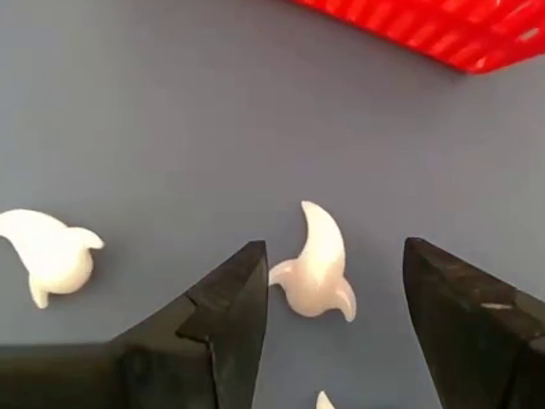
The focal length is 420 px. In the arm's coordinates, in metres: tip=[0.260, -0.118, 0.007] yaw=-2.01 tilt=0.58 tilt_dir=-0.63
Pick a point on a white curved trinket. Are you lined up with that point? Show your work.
White curved trinket: pixel (315, 269)
Spot straight below the gripper: (327, 268)
Error right in the picture ~ -0.004 m
Error up in the picture ~ -0.001 m
Picture right, in the arm's axes = (cos(yaw), sin(yaw)) = (cos(-2.01), sin(-2.01)) = (-0.425, -0.905)
Picture up, in the arm's axes = (-sin(yaw), cos(yaw)) = (0.905, -0.425)
Move = error right * picture right + error up * picture up = -0.004 * (-0.425, -0.905) + (-0.001) * (0.905, -0.425) = (0.001, 0.004) m
Target = tip + move = (0.260, -0.118) + (0.001, 0.004) = (0.261, -0.114) m
Length of the move = sqrt(0.001**2 + 0.004**2) = 0.004 m
Lined up (within 0.02 m)? 0.004 < 0.02, so yes
